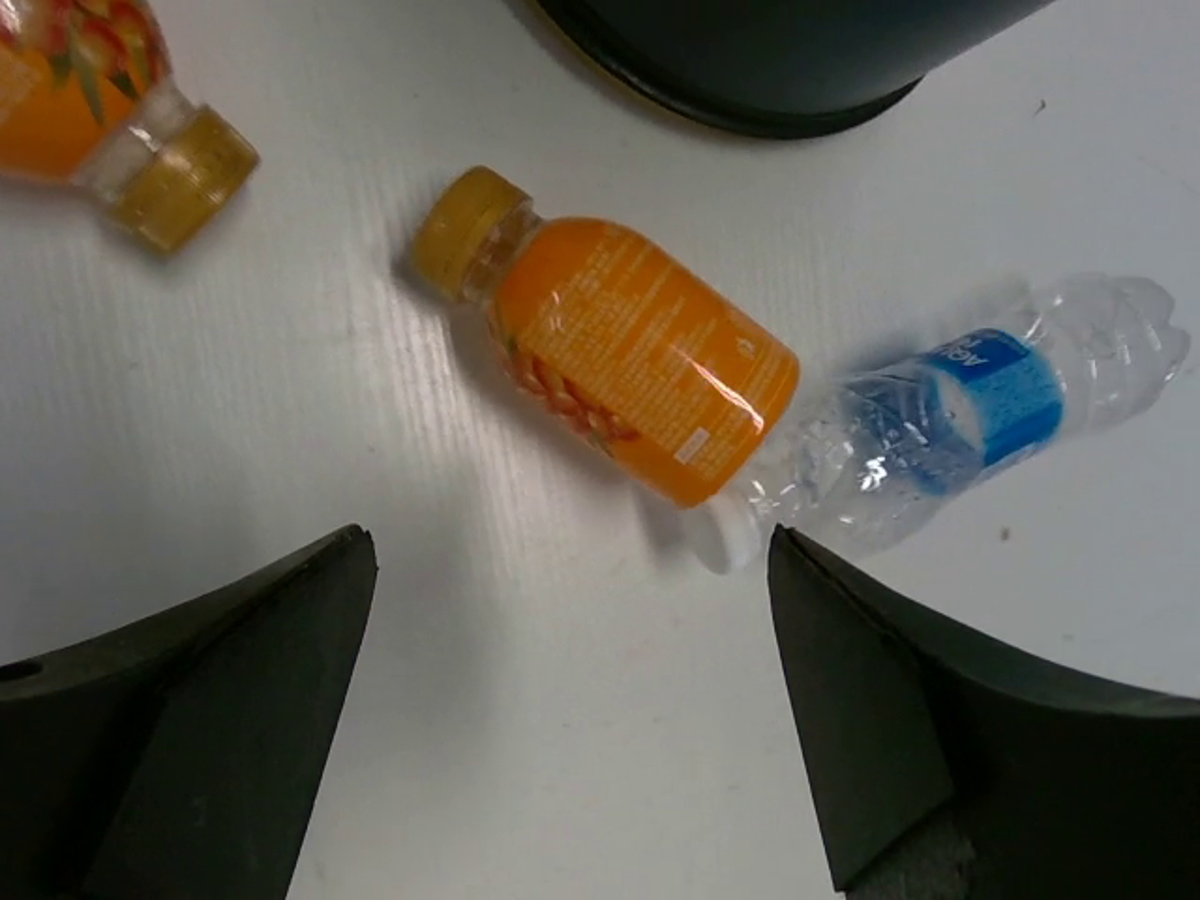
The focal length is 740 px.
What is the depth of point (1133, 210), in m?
0.374
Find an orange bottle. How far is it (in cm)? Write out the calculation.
Pixel: (610, 332)
Edge pixels: (439, 199), (754, 447)
Apparent size = √((754 - 439)² + (447 - 199)²) = 401 px
Physical size ≈ 12.0 cm
Depth = focal length × physical size / apparent size = 740 × 12.0 / 401 = 22.1 cm
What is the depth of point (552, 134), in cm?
25.7
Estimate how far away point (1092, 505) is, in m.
0.376
